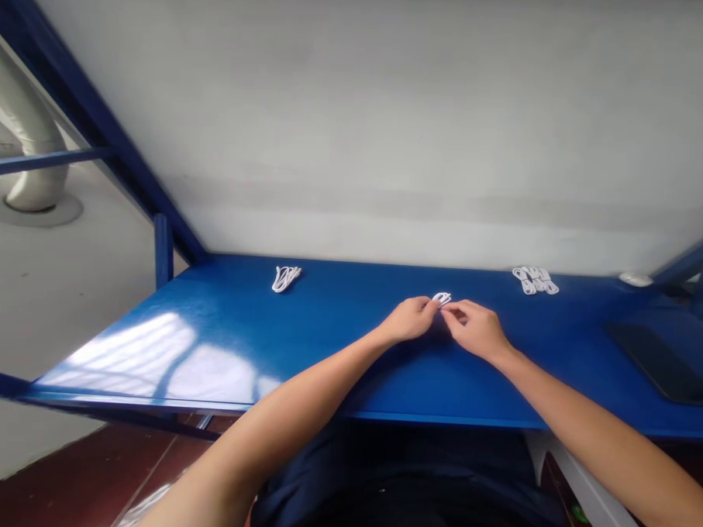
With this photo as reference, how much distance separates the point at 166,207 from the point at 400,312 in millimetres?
557

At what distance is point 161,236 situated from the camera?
0.60 m

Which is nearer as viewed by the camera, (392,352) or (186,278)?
(392,352)

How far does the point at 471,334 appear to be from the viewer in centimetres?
33.2

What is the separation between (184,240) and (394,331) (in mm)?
564

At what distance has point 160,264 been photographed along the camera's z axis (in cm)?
61.4

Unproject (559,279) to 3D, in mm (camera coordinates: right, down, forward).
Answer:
(494, 50, 522)

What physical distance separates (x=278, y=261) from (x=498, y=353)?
1.727ft

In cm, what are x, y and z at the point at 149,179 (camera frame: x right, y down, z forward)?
(-37.0, -20.6, 53.6)

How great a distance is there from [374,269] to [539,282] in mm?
385

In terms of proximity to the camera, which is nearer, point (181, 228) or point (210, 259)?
point (181, 228)

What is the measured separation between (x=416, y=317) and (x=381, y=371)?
4.25 inches

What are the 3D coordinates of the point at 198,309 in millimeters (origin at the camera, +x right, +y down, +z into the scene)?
(-285, 119, 520)

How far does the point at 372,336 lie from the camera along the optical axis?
0.34 meters

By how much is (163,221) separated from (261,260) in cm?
21.2

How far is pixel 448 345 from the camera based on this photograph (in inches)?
13.76

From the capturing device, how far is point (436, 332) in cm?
36.4

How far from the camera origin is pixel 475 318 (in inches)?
13.27

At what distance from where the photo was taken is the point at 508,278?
0.54 m

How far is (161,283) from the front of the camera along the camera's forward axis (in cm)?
62.3

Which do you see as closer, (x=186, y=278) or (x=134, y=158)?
(x=134, y=158)
